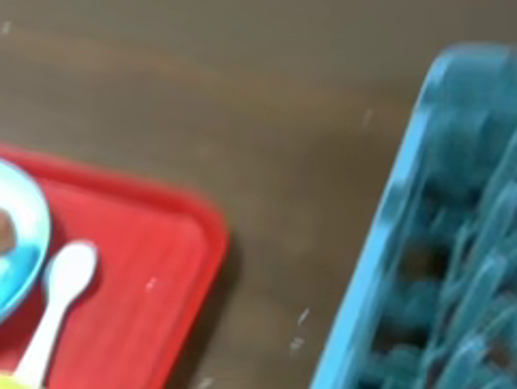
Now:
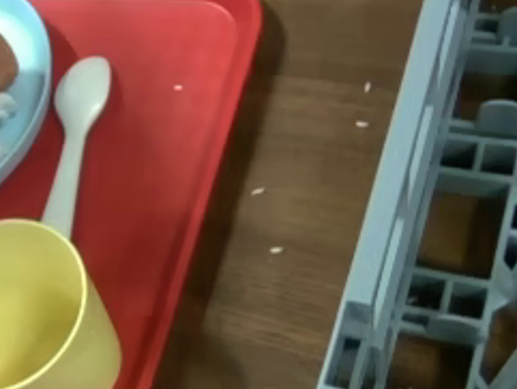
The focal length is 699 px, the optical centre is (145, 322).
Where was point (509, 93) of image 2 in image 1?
[413, 341]
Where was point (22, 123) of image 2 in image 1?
[13, 287]
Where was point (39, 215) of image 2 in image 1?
[13, 370]
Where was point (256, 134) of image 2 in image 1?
[210, 335]
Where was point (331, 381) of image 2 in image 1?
out of view
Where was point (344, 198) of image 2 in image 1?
out of view
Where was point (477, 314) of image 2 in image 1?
out of view
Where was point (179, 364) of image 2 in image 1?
out of view
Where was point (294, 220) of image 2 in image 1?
out of view
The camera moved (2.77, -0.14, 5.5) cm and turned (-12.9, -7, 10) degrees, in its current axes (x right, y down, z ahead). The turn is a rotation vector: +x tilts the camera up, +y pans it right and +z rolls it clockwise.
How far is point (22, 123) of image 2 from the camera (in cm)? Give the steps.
In image 1: (13, 287)
Lens distortion: small
Corrected for the turn = (13, 287) rotated by (12.9, 7, -10) degrees = (79, 144)
Shift in x = 79 - 22 = 57 px
Pixels from centre = 79 - 145 = -66 px
Depth = (focal length * move right - pixels from centre * move ahead) / shift = (699 * 2.77 - (-66) * 5.5) / 57 = (1936.23 - (-363)) / 57 = 2299.23 / 57 = 40.3 cm
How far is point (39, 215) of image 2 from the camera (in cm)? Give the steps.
In image 1: (13, 370)
Lens distortion: small
Corrected for the turn = (13, 370) rotated by (12.9, 7, -10) degrees = (96, 227)
Shift in x = 96 - 39 = 57 px
Pixels from centre = 96 - 145 = -49 px
Depth = (focal length * move right - pixels from centre * move ahead) / shift = (699 * 2.77 - (-49) * 5.5) / 57 = (1936.23 - (-269.5)) / 57 = 2205.73 / 57 = 38.7 cm
